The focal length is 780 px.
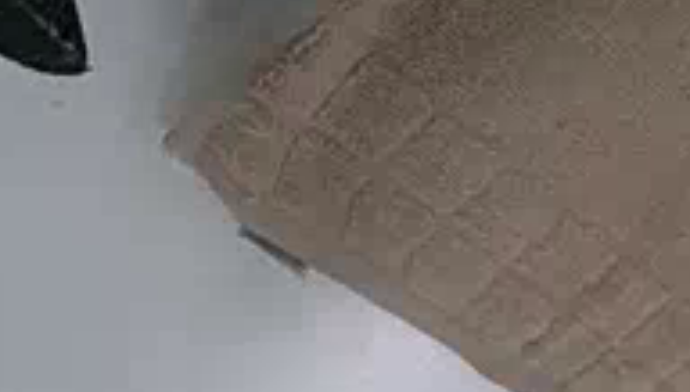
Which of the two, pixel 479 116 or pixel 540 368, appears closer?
pixel 479 116

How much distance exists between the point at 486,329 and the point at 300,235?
0.268ft

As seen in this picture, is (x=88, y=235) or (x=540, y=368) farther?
(x=540, y=368)

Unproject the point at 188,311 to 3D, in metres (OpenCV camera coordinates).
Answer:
(-0.056, 0.041, 0.280)

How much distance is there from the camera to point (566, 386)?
30.7 centimetres

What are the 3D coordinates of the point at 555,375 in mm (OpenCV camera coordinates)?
(84, 72, 304)

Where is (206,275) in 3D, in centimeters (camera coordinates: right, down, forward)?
(-4.8, 2.8, 27.4)

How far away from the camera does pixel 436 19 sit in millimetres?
241

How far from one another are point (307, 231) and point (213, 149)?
0.042m

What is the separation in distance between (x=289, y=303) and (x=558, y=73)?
12.2cm

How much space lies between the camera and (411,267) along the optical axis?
0.279m

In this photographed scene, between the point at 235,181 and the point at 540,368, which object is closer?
the point at 235,181

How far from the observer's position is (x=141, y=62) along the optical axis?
24.4 centimetres

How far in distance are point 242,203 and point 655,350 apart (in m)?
0.173

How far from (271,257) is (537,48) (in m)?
0.113

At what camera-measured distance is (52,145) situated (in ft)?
0.825

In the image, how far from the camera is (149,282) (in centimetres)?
27.4

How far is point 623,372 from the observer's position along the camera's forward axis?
1.004 ft

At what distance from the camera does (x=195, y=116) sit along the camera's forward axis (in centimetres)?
25.2

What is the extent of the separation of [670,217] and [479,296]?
0.074 m

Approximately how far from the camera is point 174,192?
261 mm
